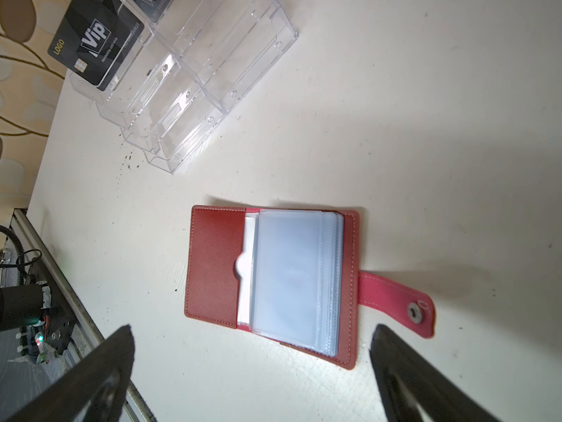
Tell me how much farther the gripper must advance to line up with the white slip @ (244, 292).
=> The gripper's remaining advance to be level with the white slip @ (244, 292) is 9 cm.
fingertips—the card holder @ (212, 269) distance?
=> The card holder @ (212, 269) is located 13 cm from the end effector's fingertips.
